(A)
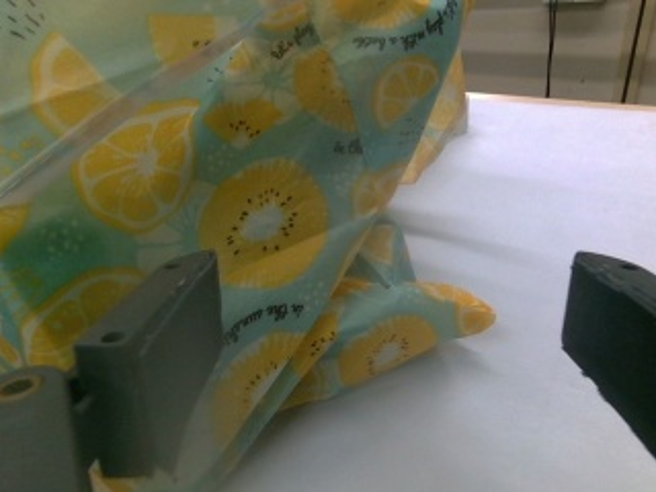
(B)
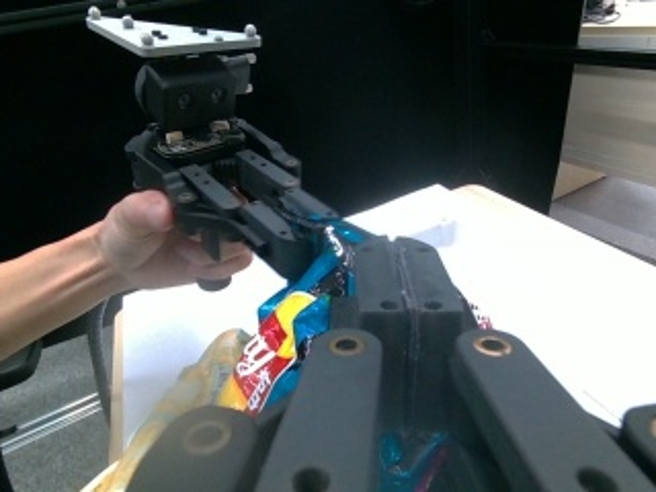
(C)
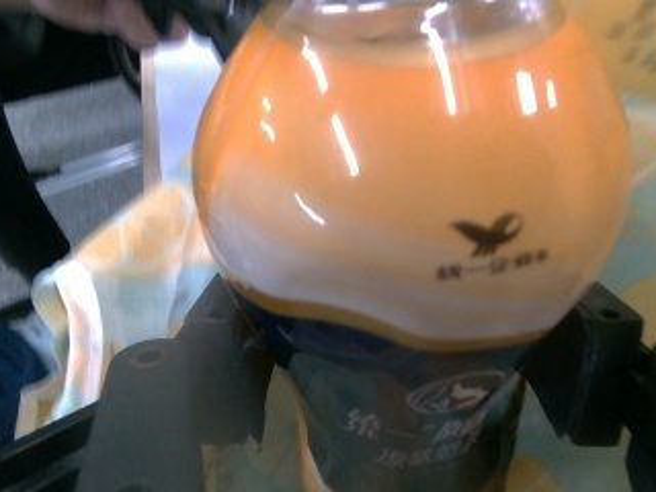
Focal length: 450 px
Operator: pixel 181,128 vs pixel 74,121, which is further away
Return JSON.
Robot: {"result": "pixel 74,121"}
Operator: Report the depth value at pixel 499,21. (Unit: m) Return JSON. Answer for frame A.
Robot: {"result_m": 1.439}
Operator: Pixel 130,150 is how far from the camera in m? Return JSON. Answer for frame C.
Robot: {"result_m": 1.354}
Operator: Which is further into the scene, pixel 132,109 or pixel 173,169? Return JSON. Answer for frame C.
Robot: {"result": "pixel 132,109"}
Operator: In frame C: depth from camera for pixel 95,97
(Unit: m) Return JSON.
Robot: {"result_m": 1.546}
